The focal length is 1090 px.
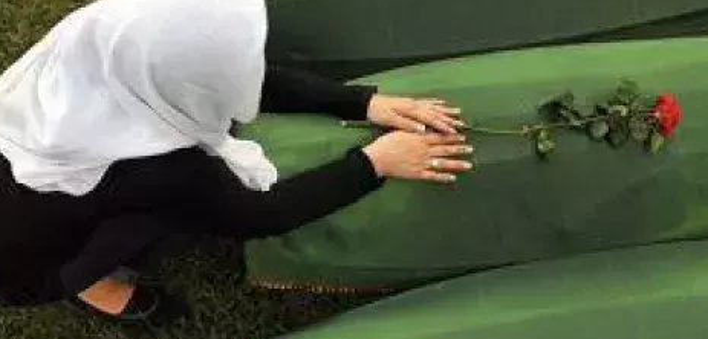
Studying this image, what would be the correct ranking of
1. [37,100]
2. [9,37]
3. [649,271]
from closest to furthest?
1. [37,100]
2. [649,271]
3. [9,37]

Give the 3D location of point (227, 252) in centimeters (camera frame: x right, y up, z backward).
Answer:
(-25, -17, -215)

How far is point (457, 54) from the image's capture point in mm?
2104

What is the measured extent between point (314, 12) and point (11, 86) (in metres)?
0.76

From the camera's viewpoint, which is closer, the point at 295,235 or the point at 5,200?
the point at 5,200

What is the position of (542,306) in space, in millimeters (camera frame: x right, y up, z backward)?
(298, -218, -1769)

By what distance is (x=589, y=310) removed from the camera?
175 centimetres

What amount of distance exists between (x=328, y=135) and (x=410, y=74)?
9.0 inches

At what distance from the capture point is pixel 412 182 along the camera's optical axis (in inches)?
72.7

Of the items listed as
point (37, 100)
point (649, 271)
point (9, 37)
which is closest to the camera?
point (37, 100)

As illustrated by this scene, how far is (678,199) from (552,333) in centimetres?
37

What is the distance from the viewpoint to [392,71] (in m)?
2.06

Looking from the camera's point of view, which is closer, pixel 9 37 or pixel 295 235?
pixel 295 235

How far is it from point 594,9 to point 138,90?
3.64 feet

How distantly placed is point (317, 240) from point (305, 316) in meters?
0.25

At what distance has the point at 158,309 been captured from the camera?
2.03 meters

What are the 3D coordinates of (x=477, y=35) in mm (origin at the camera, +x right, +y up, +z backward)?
(235, 255, -2103)

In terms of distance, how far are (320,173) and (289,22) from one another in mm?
543

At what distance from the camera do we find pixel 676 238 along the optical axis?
1934 millimetres

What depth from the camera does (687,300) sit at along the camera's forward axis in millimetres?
1760

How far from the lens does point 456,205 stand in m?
1.87

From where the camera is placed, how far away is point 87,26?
4.26 ft

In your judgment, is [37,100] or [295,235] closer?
[37,100]
